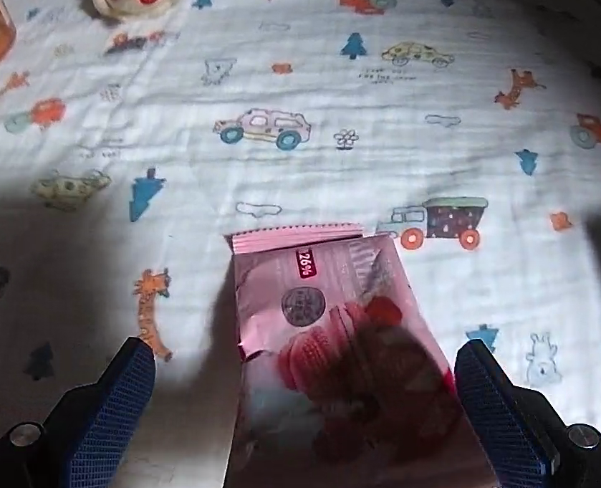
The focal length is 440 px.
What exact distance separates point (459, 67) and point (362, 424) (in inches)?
9.69

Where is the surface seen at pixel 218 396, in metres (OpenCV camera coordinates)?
(-0.033, 0.062, 0.171)

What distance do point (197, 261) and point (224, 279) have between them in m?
0.016

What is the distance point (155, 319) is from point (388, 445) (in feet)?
0.387

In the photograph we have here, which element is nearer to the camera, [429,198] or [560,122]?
[429,198]

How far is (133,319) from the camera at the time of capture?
18.6cm

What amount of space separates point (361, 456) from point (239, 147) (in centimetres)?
17.3

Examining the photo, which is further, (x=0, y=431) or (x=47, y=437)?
(x=0, y=431)

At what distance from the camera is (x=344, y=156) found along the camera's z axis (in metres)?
0.231

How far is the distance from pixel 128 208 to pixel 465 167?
18.1cm

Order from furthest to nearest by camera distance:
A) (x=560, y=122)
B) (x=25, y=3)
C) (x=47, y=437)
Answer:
(x=25, y=3)
(x=560, y=122)
(x=47, y=437)

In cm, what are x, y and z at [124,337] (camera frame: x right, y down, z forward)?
(-7.8, 4.2, 18.2)

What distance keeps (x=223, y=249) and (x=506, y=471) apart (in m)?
0.156

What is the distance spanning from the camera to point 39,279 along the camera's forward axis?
0.194 metres

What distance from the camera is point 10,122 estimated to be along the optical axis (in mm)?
247

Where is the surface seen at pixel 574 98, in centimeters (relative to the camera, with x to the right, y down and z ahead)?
(19.7, -10.3, 26.0)

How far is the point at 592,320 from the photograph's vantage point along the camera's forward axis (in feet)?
0.596

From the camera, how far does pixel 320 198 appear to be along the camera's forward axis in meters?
0.218

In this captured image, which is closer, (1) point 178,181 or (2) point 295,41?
(1) point 178,181

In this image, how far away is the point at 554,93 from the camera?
261 mm

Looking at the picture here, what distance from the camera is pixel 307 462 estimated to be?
0.111 m

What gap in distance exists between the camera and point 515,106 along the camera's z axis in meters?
0.253

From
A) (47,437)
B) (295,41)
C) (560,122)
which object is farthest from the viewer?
(295,41)
